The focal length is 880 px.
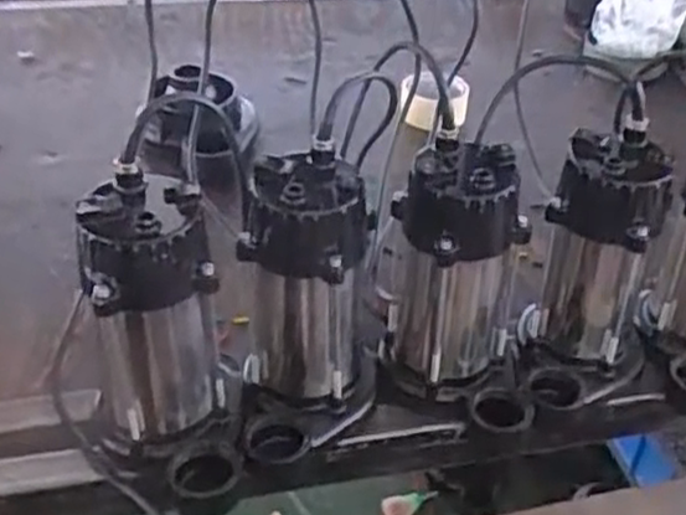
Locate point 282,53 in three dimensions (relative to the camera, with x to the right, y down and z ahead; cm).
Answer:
(-9.4, -31.6, 137.5)

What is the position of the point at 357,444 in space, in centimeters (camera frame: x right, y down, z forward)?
(1.3, 16.4, 78.3)

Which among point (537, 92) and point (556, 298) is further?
point (537, 92)

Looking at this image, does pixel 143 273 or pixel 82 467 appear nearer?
pixel 143 273

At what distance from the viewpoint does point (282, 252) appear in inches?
26.17

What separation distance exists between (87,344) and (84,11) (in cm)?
58.5

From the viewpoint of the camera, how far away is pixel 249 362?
82.5cm

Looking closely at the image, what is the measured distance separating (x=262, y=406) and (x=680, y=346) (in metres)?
0.39

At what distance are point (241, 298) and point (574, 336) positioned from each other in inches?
13.32

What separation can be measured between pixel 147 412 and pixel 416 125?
0.61m

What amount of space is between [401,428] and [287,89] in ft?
2.20

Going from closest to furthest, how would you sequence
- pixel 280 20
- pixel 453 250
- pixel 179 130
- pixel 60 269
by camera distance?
1. pixel 453 250
2. pixel 60 269
3. pixel 179 130
4. pixel 280 20

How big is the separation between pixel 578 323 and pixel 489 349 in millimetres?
90

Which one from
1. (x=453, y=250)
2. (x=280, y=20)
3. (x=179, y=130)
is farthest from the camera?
(x=280, y=20)

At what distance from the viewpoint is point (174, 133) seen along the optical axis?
3.482 ft

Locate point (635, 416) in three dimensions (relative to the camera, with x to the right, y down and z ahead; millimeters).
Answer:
(273, 148, 815)

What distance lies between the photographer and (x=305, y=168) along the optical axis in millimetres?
684

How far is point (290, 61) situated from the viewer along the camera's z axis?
4.403ft

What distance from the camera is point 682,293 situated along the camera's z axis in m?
0.81

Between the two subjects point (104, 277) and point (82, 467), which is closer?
point (104, 277)

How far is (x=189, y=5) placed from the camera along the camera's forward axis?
1437 millimetres

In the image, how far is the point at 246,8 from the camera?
4.814 ft

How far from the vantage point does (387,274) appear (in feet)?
3.14
